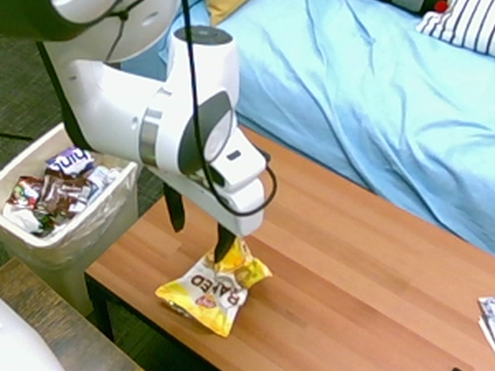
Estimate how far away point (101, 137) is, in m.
0.72
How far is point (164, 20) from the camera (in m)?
0.51
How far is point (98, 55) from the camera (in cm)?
54.4
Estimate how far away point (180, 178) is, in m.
0.89
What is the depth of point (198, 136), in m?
0.68
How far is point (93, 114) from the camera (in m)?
0.71
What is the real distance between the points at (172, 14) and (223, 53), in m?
0.21
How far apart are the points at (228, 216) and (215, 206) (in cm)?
2.5
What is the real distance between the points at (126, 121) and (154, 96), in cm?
4.1
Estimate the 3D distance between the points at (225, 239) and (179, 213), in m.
0.10
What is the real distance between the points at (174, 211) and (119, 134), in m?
0.28
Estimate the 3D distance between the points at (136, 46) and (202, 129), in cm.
18.1
